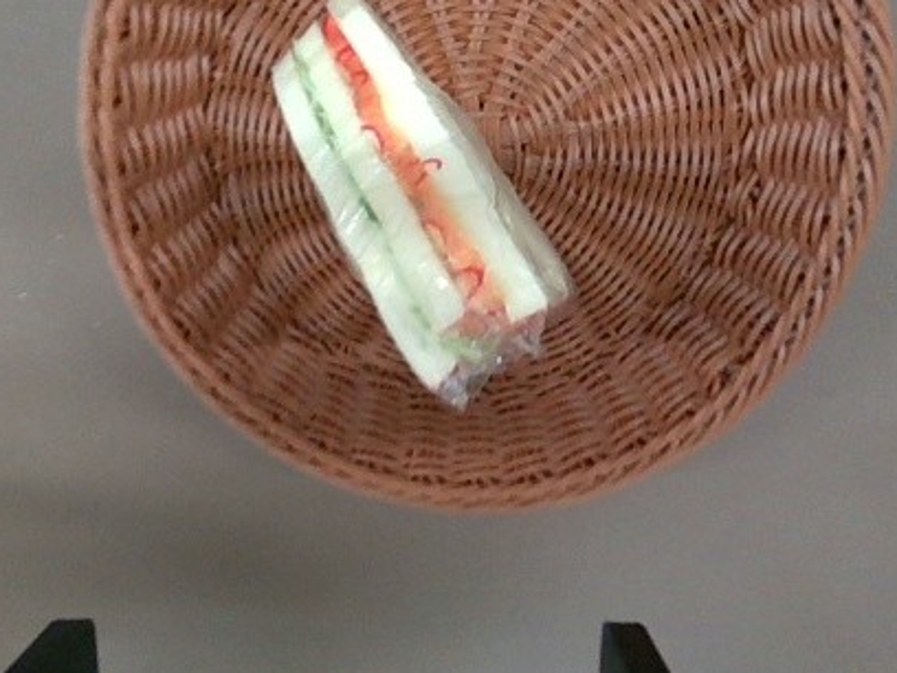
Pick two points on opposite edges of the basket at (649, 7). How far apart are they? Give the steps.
Real size ≈ 28.9 cm
Edge pixels: (89, 164), (884, 164)
Size in the image = 884 − 89 = 795 px
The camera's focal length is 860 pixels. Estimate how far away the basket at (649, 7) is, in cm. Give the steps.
Distance = focal length × real size / size in the image = 860 × 28.9 / 795 = 31.3 cm
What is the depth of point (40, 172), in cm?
37.7
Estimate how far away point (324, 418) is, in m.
0.37
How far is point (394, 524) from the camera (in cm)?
43.9
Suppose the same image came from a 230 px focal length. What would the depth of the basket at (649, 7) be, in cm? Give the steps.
Distance = focal length × real size / size in the image = 230 × 28.9 / 795 = 8.4 cm
